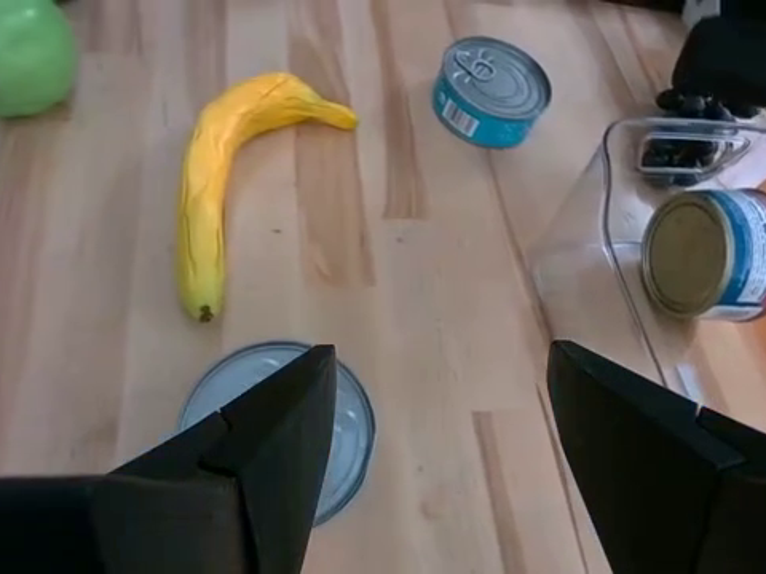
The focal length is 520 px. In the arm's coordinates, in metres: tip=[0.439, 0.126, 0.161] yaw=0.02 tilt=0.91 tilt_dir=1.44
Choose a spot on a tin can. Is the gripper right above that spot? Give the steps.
Tin can: at (350, 434)
Where the gripper would land: (362, 496)
Error right in the image ≈ -0.011 m
Error up in the image ≈ 0.021 m
Image right, in the arm's axes = (cos(yaw), sin(yaw)) = (cos(0.02), sin(0.02)) = (1.000, 0.020)
Image up, in the arm's axes = (-sin(yaw), cos(yaw)) = (-0.020, 1.000)
Move = error right × image right + error up × image up = -0.011 × (1.000, 0.020) + 0.021 × (-0.020, 1.000) = (-0.011, 0.021) m
Goal = tip + move = (0.439, 0.126) + (-0.011, 0.021) = (0.428, 0.147) m
Distance to move = √((-0.011)² + 0.021²) = 0.024 m
Lined up (within 0.02 m)? 0.024 ≥ 0.02, so no
